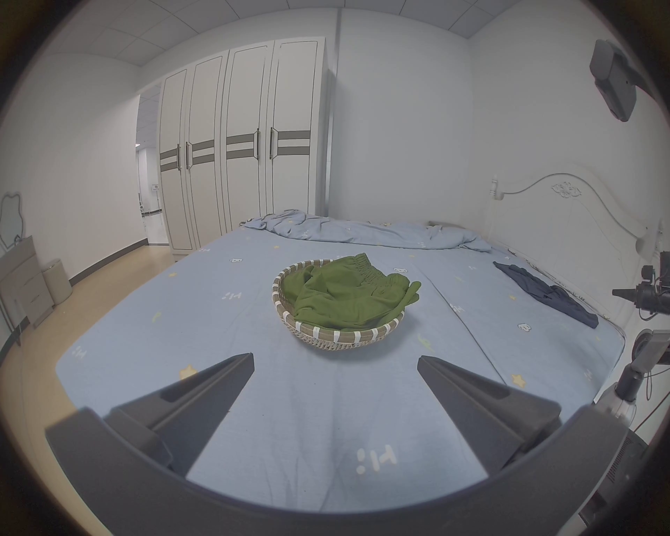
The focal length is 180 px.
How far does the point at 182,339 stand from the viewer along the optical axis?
0.28 meters

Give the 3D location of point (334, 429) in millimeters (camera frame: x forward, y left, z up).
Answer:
(185, 0, -209)

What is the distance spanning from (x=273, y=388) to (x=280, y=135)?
58.88 inches

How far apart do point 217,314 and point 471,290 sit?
2.502ft

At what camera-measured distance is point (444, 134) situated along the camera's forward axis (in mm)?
1466

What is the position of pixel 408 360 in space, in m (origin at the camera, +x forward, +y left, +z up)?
(0.293, -0.133, -0.168)

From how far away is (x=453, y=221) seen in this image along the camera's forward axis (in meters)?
1.89

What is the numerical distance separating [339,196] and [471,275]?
58.86 inches

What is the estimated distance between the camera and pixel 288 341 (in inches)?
12.64

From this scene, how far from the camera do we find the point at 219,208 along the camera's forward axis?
1.36 metres

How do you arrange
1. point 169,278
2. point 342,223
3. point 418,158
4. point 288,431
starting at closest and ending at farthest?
1. point 288,431
2. point 169,278
3. point 342,223
4. point 418,158

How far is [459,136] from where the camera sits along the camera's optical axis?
1.46m

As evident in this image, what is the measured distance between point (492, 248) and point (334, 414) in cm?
151.4

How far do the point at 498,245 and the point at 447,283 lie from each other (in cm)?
119.6

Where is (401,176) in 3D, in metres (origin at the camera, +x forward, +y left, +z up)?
(1.694, -0.697, 0.960)

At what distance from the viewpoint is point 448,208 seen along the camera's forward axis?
1824mm

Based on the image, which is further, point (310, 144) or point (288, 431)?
point (310, 144)

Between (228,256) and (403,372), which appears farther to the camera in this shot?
(228,256)

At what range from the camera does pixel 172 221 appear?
1396 millimetres

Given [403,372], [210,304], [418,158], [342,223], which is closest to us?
[403,372]

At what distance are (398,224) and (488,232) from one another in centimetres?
98.0

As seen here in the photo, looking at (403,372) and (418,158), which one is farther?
(418,158)

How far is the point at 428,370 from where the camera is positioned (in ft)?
0.27
